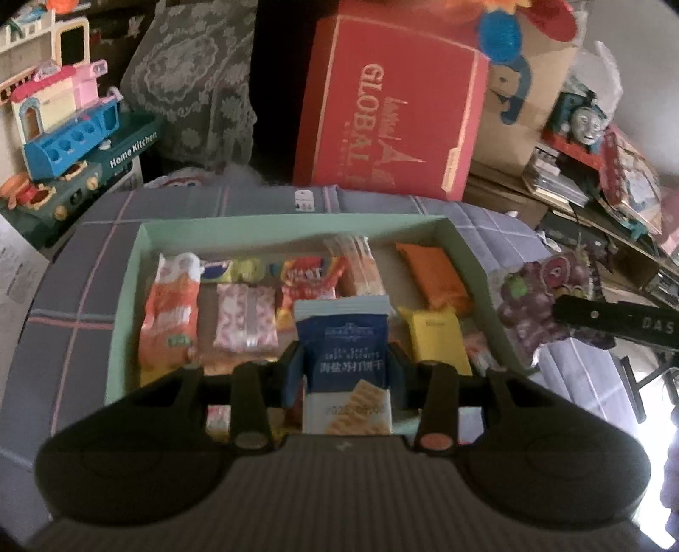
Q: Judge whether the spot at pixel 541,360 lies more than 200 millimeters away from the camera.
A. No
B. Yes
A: B. Yes
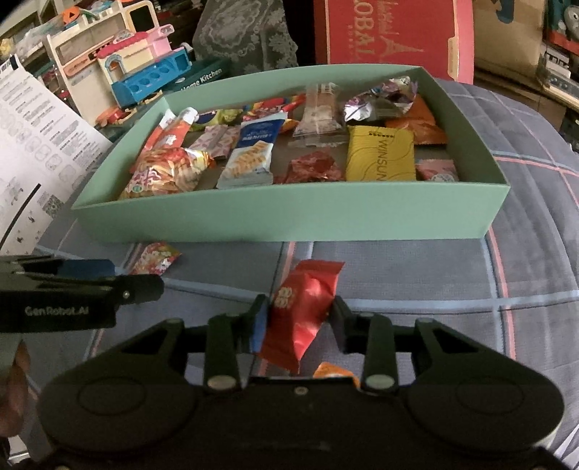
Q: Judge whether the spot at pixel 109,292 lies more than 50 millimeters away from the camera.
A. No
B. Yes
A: B. Yes
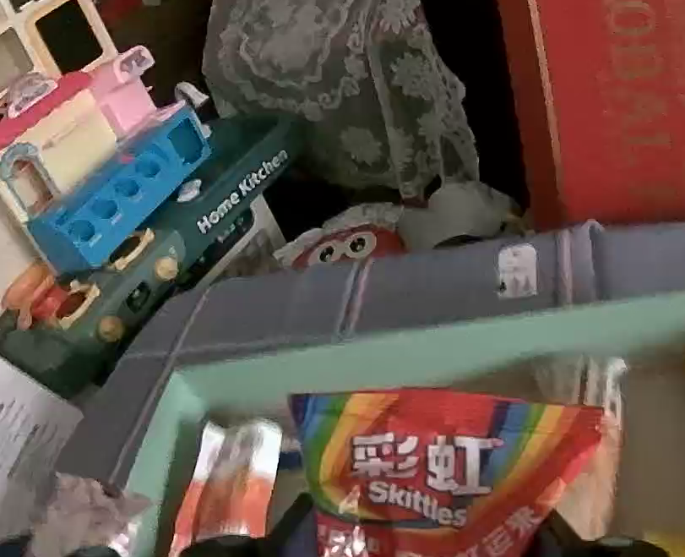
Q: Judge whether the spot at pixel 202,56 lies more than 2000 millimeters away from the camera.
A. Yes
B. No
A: B. No
